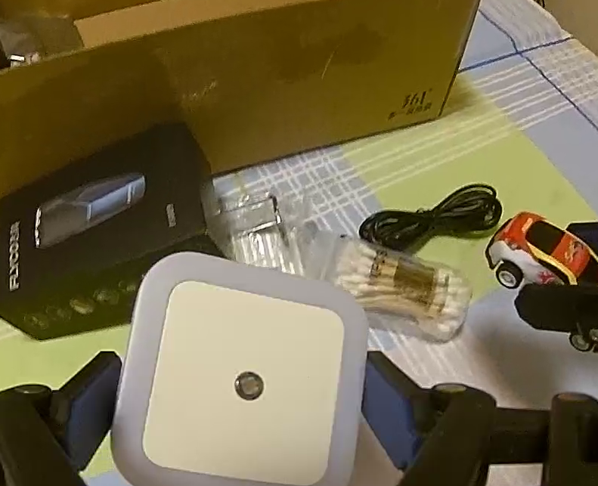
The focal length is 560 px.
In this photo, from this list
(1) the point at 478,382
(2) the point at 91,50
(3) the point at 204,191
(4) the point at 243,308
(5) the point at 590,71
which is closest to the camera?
(4) the point at 243,308

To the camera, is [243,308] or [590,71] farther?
[590,71]

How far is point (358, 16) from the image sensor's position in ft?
0.97

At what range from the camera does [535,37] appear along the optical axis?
1.612 ft

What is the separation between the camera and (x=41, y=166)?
0.972ft

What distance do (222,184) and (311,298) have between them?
236 millimetres

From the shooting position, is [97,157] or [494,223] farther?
[494,223]

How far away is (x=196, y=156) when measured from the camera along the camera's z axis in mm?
294

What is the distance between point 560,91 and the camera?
454 millimetres

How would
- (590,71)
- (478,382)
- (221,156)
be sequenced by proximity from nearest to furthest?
(478,382) → (221,156) → (590,71)

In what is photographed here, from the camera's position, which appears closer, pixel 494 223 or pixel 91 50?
pixel 91 50

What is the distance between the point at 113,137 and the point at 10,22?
0.529 feet

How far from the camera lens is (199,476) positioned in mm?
126

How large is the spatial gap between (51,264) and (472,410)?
23.6cm

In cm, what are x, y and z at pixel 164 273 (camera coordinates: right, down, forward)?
(-3.4, 0.8, 13.9)

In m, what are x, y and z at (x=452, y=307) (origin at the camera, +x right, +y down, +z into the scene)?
(0.086, 0.036, 0.308)

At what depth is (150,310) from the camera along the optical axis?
13.5cm

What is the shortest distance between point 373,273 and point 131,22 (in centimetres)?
30.9

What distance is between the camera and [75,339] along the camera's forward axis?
30.3cm

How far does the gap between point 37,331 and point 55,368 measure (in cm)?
2.4

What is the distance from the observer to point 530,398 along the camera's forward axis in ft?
1.00

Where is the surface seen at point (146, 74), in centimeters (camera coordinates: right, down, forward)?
(-7.7, -8.6, 27.2)

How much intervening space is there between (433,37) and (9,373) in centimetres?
32.7
